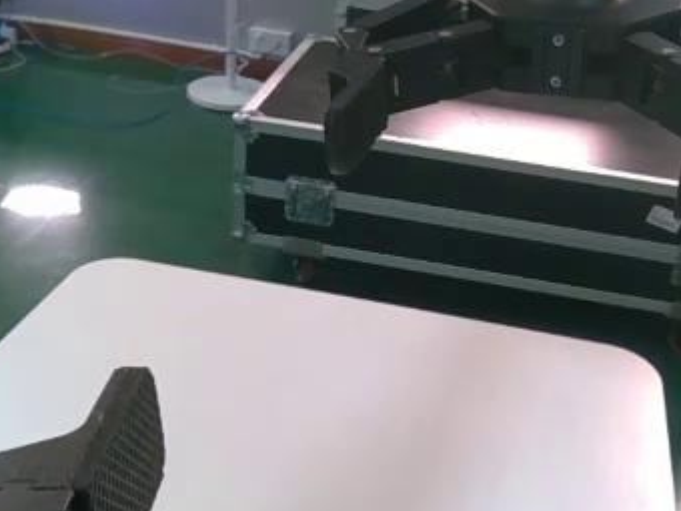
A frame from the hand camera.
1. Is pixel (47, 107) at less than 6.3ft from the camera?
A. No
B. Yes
A. No
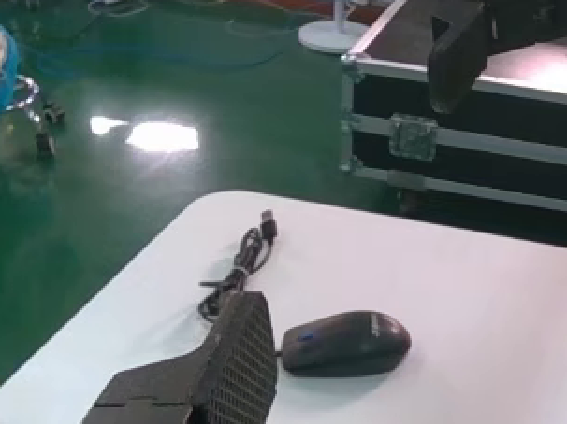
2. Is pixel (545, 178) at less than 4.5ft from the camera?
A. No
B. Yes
A. No
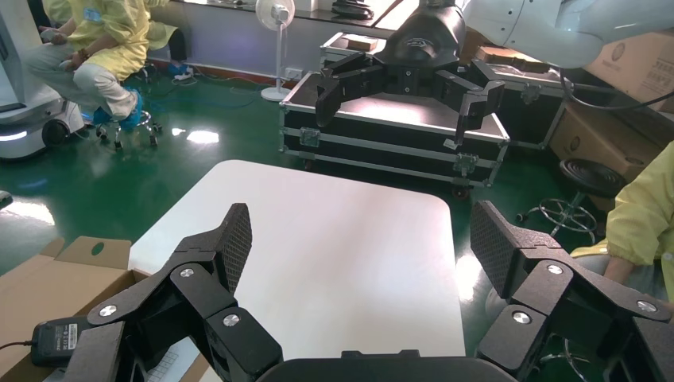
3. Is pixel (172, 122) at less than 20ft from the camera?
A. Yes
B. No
A. Yes
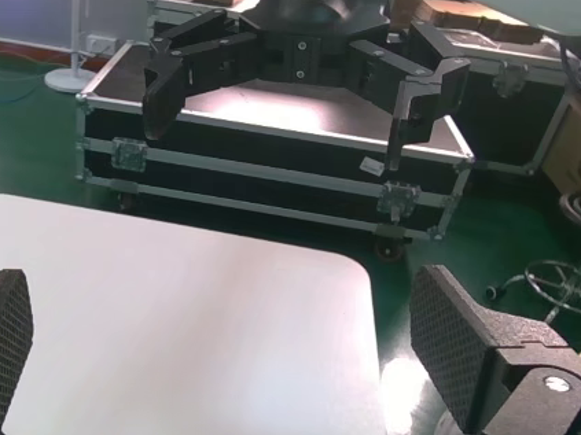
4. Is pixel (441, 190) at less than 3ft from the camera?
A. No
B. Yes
A. No
